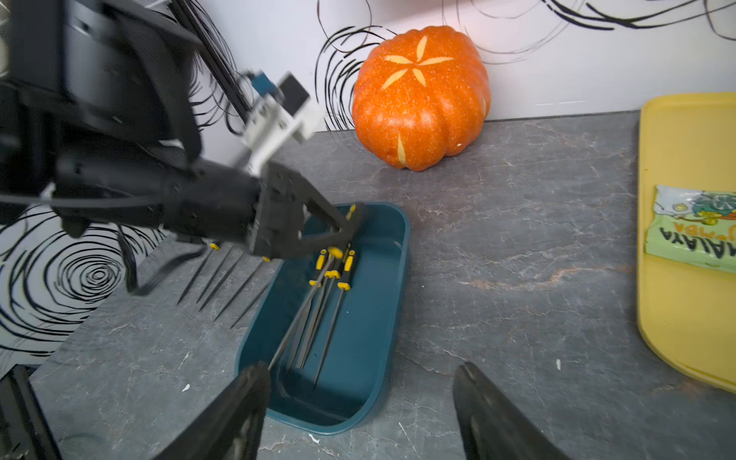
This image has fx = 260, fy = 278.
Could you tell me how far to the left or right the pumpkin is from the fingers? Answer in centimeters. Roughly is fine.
right by 9
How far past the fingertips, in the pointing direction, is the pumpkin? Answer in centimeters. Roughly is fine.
35
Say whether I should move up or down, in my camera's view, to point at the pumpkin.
up
